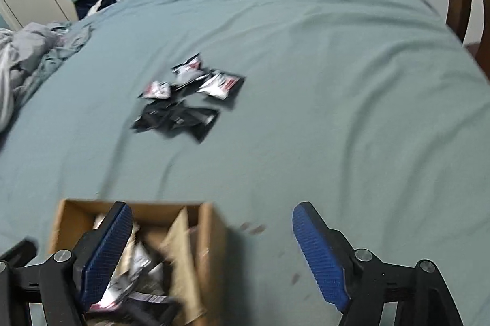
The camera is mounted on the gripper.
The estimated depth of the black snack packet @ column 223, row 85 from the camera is 35.2 centimeters.
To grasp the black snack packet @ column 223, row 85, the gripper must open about 5.0 centimeters.
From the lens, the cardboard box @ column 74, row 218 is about 24.4 centimeters away.
